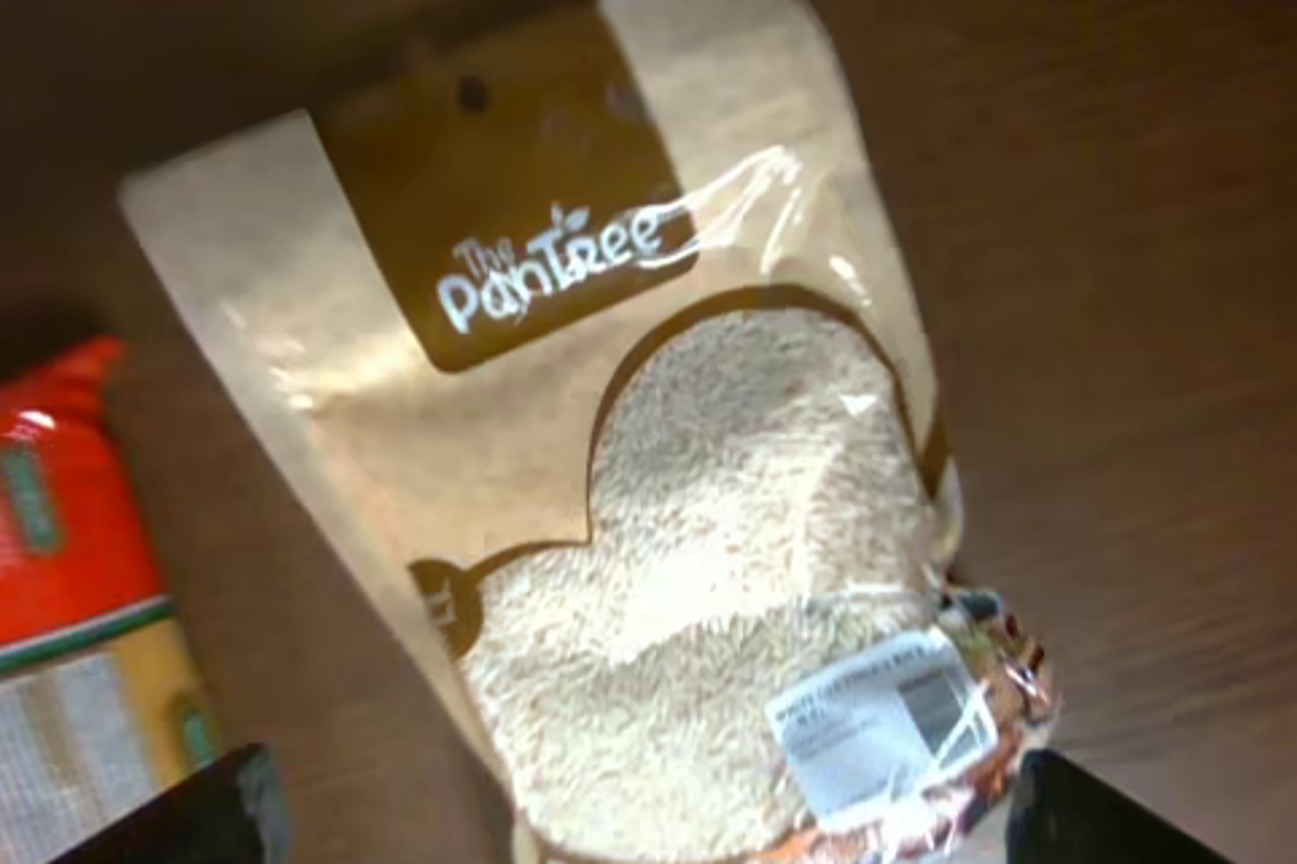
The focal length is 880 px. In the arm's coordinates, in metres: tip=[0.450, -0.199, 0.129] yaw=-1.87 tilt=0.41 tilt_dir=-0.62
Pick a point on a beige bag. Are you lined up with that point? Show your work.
Beige bag: at (534, 275)
Spot straight below the gripper: (587, 606)
Error right in the picture ≈ -0.012 m
Error up in the picture ≈ 0.077 m
Picture right, in the arm's axes = (cos(yaw), sin(yaw)) = (cos(-1.87), sin(-1.87)) = (-0.295, -0.956)
Picture up, in the arm's axes = (-sin(yaw), cos(yaw)) = (0.956, -0.295)
Move = error right × picture right + error up × picture up = -0.012 × (-0.295, -0.956) + 0.077 × (0.956, -0.295) = (0.077, -0.011) m
New position = tip + move = (0.450, -0.199) + (0.077, -0.011) = (0.527, -0.210) m
Length of the move = √(0.077² + (-0.011)²) = 0.078 m
Lined up (within 0.02 m)? 0.078 ≥ 0.02, so no
